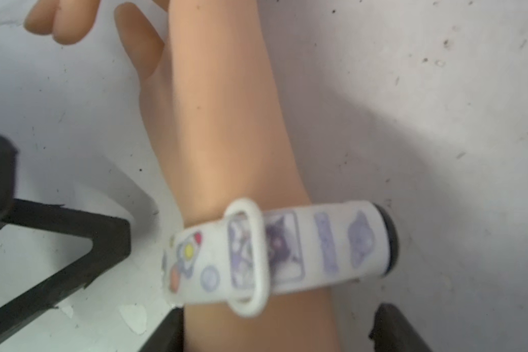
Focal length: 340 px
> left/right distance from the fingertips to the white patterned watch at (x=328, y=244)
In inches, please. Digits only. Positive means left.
-0.4
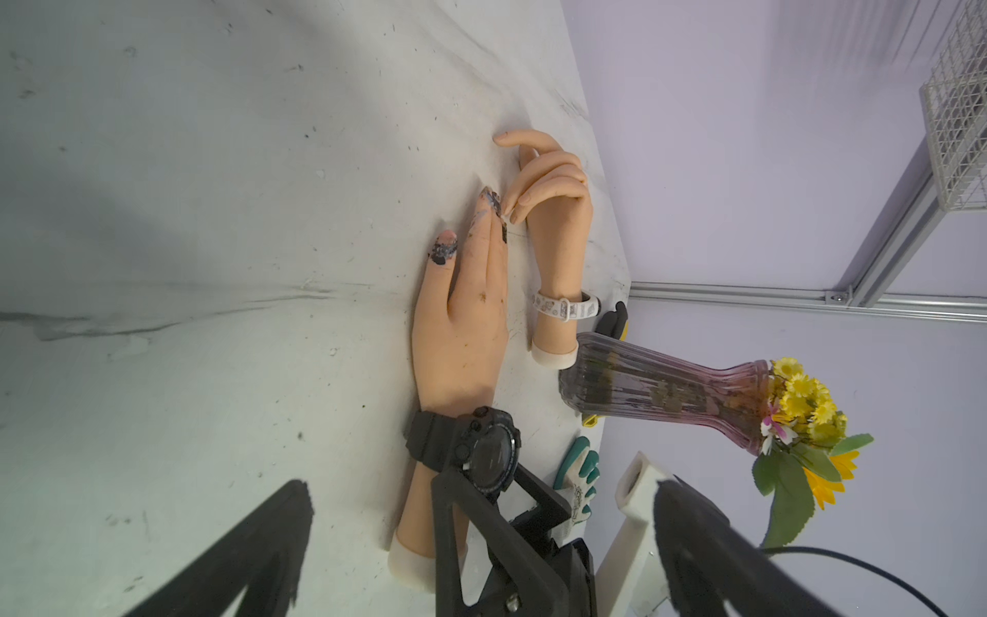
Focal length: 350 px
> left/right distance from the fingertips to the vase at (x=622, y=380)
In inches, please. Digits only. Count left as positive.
-6.9
